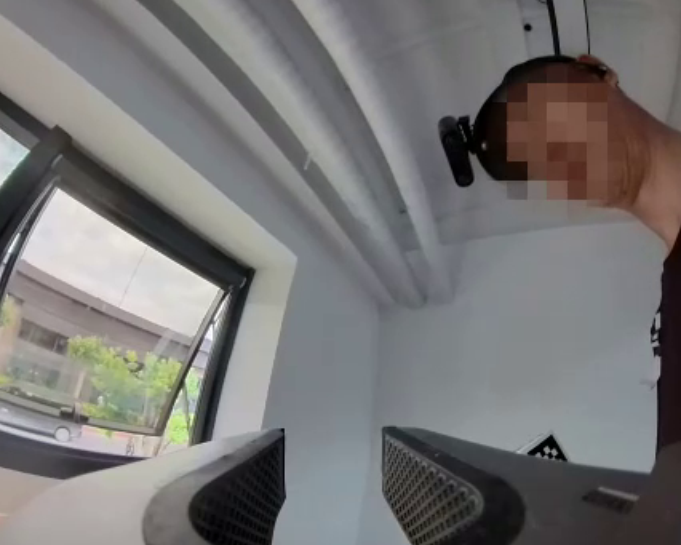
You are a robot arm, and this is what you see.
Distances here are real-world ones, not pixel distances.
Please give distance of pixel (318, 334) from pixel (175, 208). 766 millimeters
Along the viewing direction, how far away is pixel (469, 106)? 1454 millimeters
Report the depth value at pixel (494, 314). 1414 millimeters
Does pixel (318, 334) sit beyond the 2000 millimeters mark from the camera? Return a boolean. false
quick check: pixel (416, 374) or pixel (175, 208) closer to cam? pixel (175, 208)
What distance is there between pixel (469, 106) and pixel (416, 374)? 1881 millimeters
